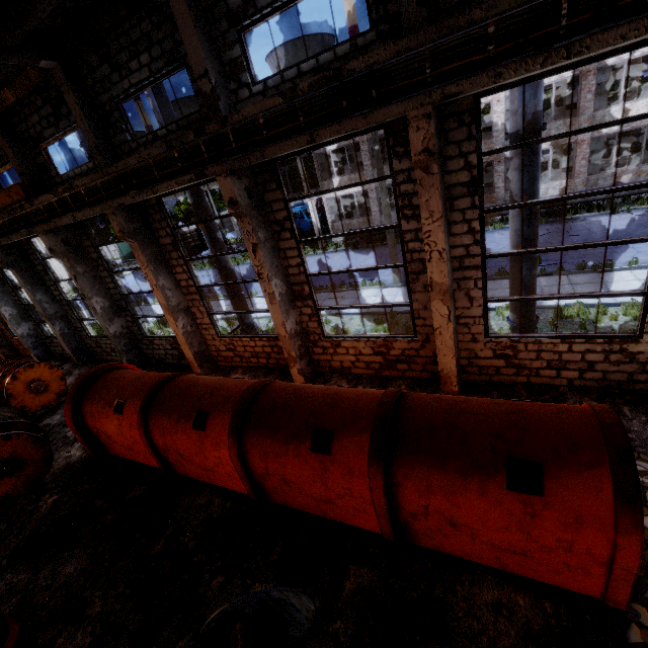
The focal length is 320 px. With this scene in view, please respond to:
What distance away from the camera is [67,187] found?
1001 centimetres

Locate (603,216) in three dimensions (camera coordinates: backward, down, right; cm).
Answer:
(-1884, -627, 1628)

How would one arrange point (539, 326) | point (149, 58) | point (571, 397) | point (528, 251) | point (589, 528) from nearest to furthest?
point (589, 528)
point (528, 251)
point (571, 397)
point (149, 58)
point (539, 326)

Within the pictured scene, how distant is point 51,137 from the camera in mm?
10609

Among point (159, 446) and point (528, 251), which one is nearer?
point (528, 251)

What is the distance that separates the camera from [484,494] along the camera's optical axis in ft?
14.4

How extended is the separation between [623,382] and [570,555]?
488cm

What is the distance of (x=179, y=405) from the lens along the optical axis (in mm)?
7492

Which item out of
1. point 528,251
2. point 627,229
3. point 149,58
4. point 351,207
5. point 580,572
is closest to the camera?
point 580,572

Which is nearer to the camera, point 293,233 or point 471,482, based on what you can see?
point 471,482

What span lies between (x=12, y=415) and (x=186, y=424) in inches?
371

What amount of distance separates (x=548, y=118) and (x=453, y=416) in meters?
33.9

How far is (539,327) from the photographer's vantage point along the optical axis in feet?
35.6

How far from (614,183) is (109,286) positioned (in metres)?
28.5

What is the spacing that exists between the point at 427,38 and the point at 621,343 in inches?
272

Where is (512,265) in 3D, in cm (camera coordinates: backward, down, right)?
(-790, -142, 461)

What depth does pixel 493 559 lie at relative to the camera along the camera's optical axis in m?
4.82

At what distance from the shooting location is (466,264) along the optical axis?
7.29m

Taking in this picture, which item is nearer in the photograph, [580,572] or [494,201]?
[580,572]

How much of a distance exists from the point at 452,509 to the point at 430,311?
4.69 meters

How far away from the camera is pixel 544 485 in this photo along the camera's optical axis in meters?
4.10

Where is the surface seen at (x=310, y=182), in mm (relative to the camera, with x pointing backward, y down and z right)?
(-57094, -24889, -2409)

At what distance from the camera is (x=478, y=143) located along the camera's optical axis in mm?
6148
